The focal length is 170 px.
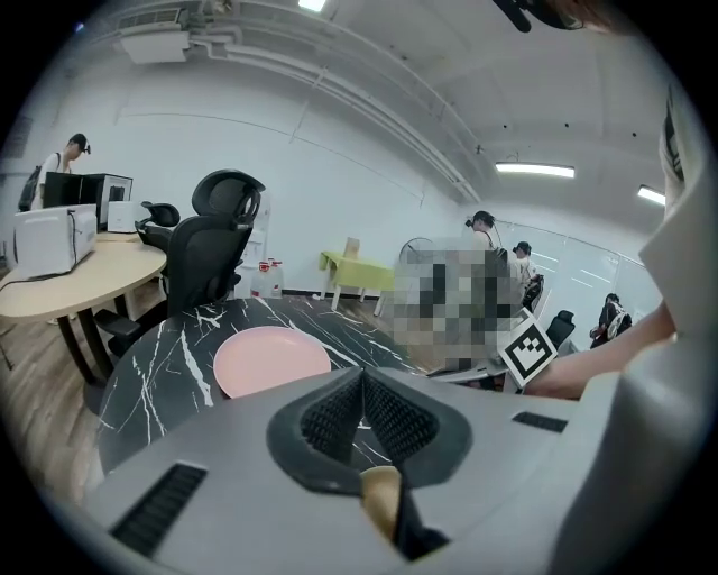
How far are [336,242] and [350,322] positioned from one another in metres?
2.00

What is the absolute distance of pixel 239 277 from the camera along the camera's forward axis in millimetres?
1337

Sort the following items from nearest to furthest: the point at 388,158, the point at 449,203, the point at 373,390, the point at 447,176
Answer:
the point at 373,390 < the point at 388,158 < the point at 447,176 < the point at 449,203

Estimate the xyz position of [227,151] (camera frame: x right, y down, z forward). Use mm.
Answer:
(-1535, -1576, 1337)

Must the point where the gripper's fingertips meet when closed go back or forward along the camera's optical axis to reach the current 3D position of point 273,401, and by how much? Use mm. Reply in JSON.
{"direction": "back", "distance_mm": 50}

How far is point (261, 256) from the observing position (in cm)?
181.1

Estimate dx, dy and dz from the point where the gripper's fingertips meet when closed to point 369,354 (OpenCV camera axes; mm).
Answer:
(22, 152, 384)

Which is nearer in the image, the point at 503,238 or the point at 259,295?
the point at 259,295

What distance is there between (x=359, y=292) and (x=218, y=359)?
2.71 m

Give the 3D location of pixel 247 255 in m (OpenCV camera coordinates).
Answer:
(-1.288, -0.361, 1.720)

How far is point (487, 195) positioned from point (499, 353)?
4459 mm

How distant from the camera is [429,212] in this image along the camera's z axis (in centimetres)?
313.1

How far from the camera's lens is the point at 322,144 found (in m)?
1.83

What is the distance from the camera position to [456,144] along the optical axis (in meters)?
2.37

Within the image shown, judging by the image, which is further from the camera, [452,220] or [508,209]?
[452,220]

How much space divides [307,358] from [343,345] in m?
0.14

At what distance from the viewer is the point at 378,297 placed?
126.87 inches

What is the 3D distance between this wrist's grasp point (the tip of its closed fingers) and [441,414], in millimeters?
65

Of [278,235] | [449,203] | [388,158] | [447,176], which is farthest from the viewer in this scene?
[449,203]

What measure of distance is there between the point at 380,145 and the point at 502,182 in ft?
9.30

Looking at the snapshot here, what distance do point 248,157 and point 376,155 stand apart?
180.8 cm

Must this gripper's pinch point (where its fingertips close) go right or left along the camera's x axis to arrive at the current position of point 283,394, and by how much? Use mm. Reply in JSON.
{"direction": "left", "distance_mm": 43}

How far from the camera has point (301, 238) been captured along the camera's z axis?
2.17 m

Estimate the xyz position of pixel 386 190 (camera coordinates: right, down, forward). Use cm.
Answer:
(43.6, -157.9, 253.0)

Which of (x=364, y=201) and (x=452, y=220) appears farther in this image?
(x=452, y=220)

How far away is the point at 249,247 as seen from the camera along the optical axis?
171.1cm

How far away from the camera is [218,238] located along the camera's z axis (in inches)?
17.67
